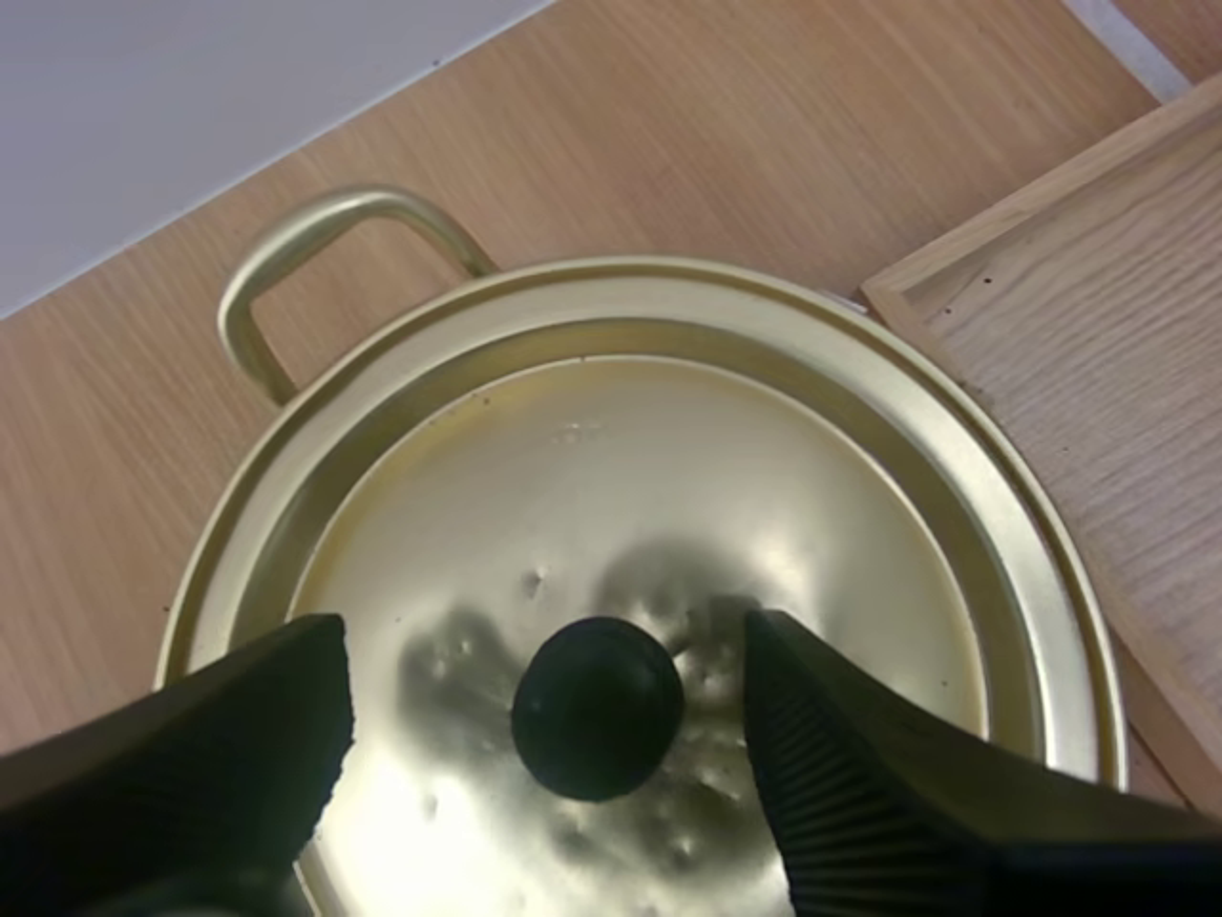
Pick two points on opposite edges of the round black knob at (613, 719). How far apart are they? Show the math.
Actual size ≈ 2.6 cm
Edges: (525, 669), (666, 750)
Apparent size = √((666 - 525)² + (750 - 669)²) = 163 px
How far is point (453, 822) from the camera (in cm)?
13.1
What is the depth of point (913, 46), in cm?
24.0
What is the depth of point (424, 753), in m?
0.13
